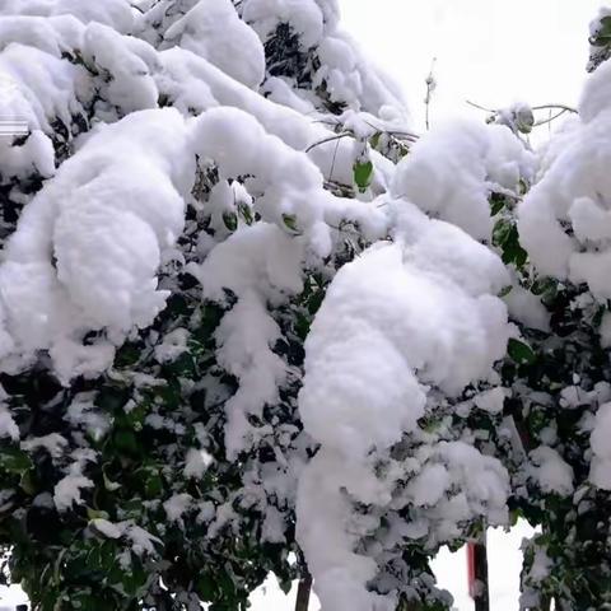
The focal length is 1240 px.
Lengthwise, the bare twig @ (429,92) comes in at around 0.24 meters.
The camera is separated from the bare twig @ (429,92) by 4.13 meters.
